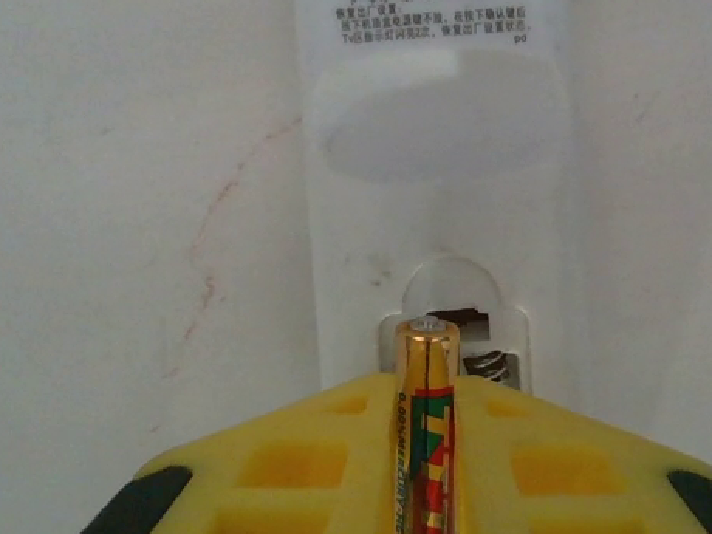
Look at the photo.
What advance is still needed to bring the fingertips level with the coil spring contact at 492,362? Answer: approx. 10 millimeters
Is the gripper more to the left than the coil spring contact at 492,362 is? Reply YES or NO. Answer: YES
Estimate the straight-line distance from the gripper tips to the single battery at 426,429. Answer: approx. 7 millimeters
